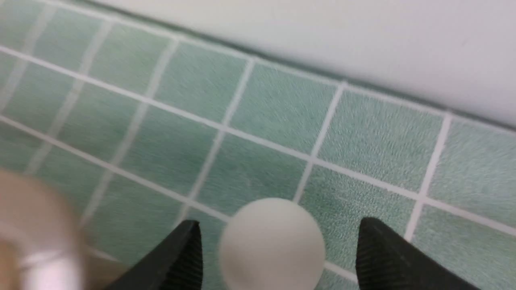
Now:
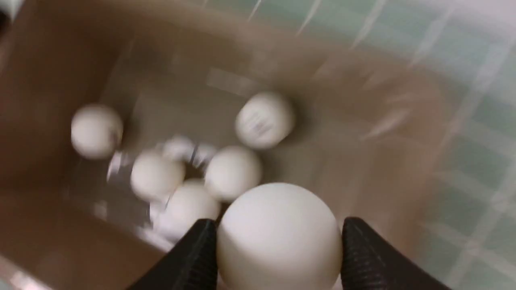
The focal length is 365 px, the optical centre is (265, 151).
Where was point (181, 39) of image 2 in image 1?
out of view
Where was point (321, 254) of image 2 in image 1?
moved
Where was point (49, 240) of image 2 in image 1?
out of view
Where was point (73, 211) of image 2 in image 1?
out of view
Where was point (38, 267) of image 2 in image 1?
out of view
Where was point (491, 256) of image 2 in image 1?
out of view
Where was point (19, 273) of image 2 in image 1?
out of view
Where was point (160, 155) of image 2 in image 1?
out of view
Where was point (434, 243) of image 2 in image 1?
out of view
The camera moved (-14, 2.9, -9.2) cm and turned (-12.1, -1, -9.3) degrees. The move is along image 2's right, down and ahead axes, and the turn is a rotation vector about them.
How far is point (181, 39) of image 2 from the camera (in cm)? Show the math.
In image 1: out of view, so can't triangulate
Estimated depth ≈ 26.9 cm
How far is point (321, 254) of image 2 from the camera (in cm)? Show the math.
In image 1: it moved, so can't triangulate
Estimated depth ≈ 10.3 cm
